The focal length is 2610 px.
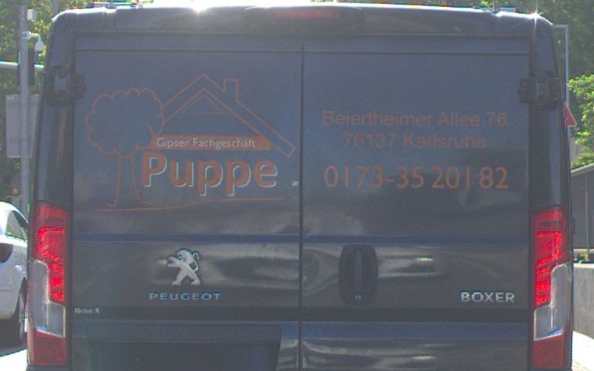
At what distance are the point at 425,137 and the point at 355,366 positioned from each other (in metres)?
0.85

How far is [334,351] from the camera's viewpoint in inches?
368

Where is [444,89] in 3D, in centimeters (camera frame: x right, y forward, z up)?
(53, 935, 34)

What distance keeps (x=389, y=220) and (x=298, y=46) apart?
27.7 inches

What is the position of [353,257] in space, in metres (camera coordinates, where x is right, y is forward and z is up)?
(0.20, 9.32, -0.25)

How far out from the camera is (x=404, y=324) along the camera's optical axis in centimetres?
938

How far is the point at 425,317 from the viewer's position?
935cm

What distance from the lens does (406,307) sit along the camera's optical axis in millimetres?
9386

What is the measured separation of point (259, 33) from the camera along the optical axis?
9372mm

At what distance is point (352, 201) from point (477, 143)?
0.49 meters

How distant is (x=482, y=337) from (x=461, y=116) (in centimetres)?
79

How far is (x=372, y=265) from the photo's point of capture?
930 centimetres

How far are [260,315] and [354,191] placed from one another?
1.81 feet

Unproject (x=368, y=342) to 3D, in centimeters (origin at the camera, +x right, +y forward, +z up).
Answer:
(25, 928, -56)

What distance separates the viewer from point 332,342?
9.33 metres

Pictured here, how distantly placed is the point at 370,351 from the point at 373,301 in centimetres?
19

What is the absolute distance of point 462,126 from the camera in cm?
937

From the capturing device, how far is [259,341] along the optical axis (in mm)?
9331
